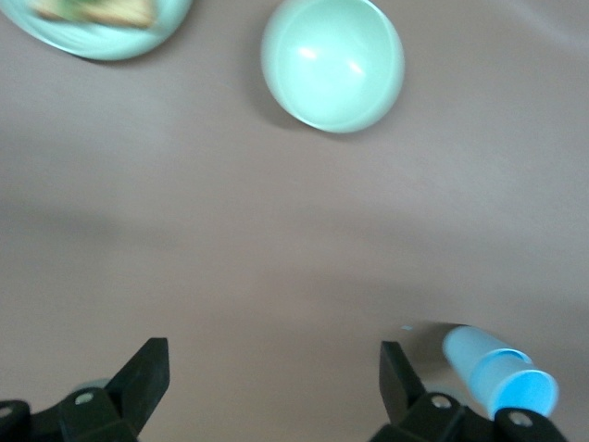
Let me know the depth of point (481,293). (Unit: m)
Answer: Somewhere near 0.481 metres.
I want to know how far point (337,294) is from the camera. (Unit: m)
Answer: Roughly 0.462 metres from the viewpoint.
distance from camera to point (568,175), in m?
Answer: About 0.464 metres from the camera.
Give me the range from the camera to point (495,209). (Unit: m)
Answer: Around 0.463 metres.
the depth at point (332,416), in m?
Answer: Roughly 0.493 metres from the viewpoint.
depth of point (281,381)
(Unit: m)
Answer: Around 0.477 metres.
how far is it point (337,294) to point (305,304)
(Unit: m)
Answer: Around 0.044 metres.
distance camera point (305,304)
(Unit: m)
Answer: The camera is 0.461 metres from point (305,304).
